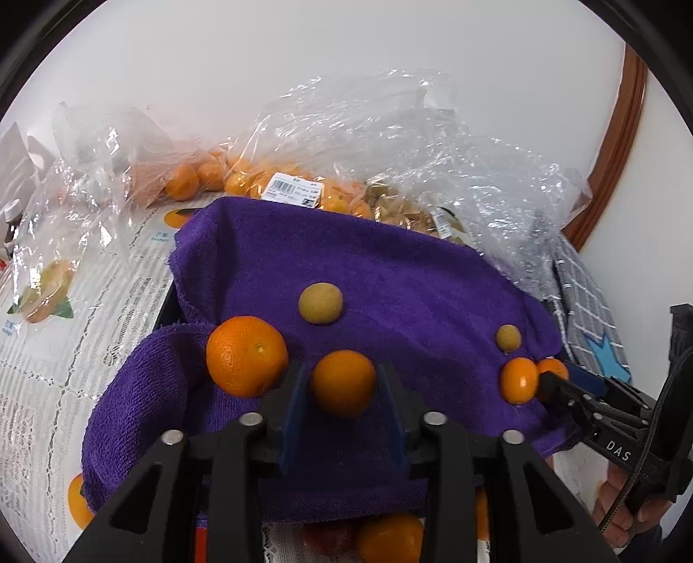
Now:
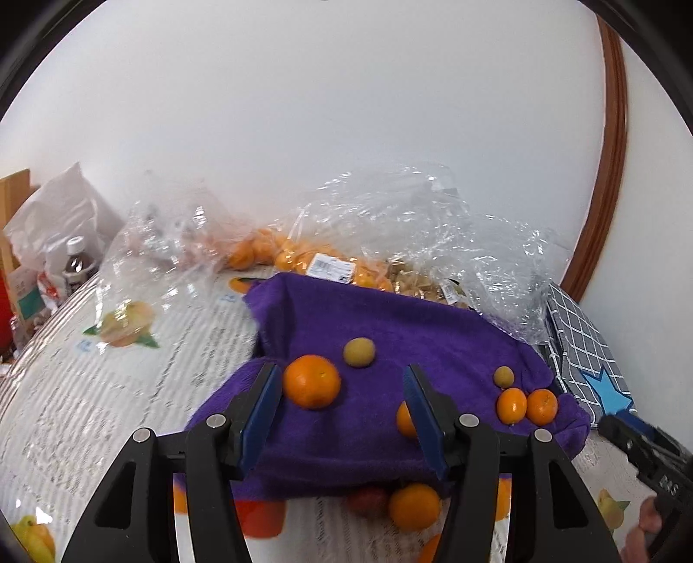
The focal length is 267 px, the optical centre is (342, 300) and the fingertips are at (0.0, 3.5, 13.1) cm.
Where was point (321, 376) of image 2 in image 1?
[258, 351]
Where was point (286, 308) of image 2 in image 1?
[224, 243]
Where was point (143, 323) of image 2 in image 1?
[57, 287]
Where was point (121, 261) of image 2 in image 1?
[37, 216]
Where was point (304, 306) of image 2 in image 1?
[251, 239]
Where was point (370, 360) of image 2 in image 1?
[336, 315]
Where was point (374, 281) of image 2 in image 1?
[348, 206]
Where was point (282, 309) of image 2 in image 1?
[216, 244]
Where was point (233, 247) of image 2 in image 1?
[167, 172]
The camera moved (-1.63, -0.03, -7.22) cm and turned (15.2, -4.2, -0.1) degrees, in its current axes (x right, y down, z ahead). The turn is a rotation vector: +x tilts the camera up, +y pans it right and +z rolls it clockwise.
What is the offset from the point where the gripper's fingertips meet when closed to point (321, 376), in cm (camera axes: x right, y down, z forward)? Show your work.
In image 1: (258, 351)
Lens distortion: small
Corrected for the turn = (258, 351) rotated by (-15.2, 4.2, 0.1) degrees = (272, 428)
Shift in y = 428 - 376 = 52 px
Pixels from centre = 428 - 300 = 128 px
Depth = (focal length · move down - pixels from centre · move ahead) / shift = (267 · (-0.03) - 128 · (-7.22)) / 52 = (-8.01 - (-924.16)) / 52 = 916.15 / 52 = 17.6 cm
Right of the camera = (x - centre x) · depth / focal length = (321 - 342) · 17.6 / 267 = -1.4 cm
Down from the camera = (y - centre y) · depth / focal length = (376 - 300) · 17.6 / 267 = 5.0 cm
Offset = (right, down, depth) - fingertips = (-1.4, 5.0, 17.6) - (0.0, 3.5, 13.1) = (-1.4, 1.5, 4.5) cm
If I closed now, would that point be between the fingertips? no
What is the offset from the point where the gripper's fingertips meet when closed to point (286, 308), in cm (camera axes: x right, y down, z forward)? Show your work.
In image 1: (224, 243)
Lens distortion: too large to triangulate
Estimated depth ≈ 25.8 cm
Right of the camera = (x - centre x) · depth / focal length = (286 - 342) · 25.8 / 267 = -5.4 cm
Down from the camera = (y - centre y) · depth / focal length = (308 - 300) · 25.8 / 267 = 0.8 cm
Offset = (right, down, depth) - fingertips = (-5.4, 0.8, 25.8) - (0.0, 3.5, 13.1) = (-5.4, -2.7, 12.7) cm
If I closed now, would that point be between the fingertips? no
